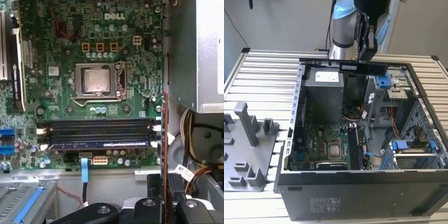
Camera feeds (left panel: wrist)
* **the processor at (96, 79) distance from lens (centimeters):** 37.4
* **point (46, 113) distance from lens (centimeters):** 38.7
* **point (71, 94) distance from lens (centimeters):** 38.3
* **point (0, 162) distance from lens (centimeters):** 39.8
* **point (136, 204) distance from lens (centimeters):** 12.1
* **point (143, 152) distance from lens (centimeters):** 38.9
